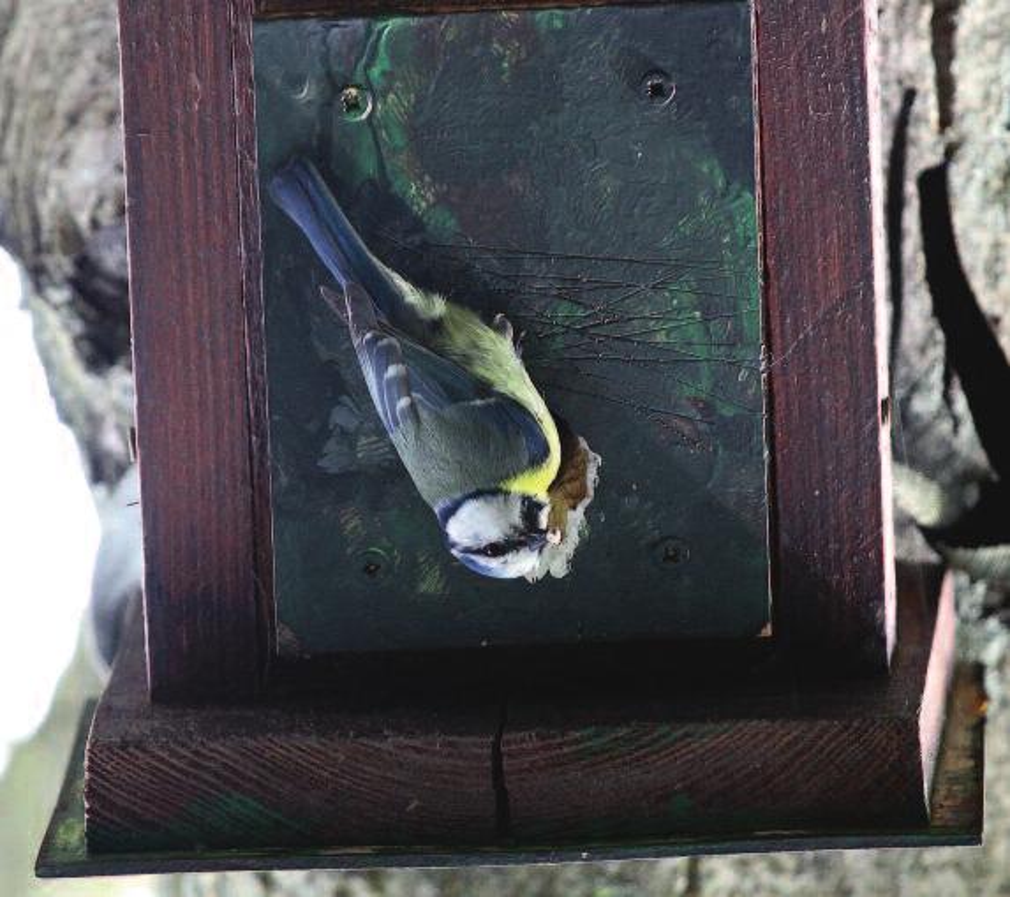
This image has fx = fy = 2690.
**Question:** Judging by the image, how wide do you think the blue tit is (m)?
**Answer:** 0.036

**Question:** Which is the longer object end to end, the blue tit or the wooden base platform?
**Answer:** wooden base platform

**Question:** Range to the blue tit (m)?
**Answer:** 0.641

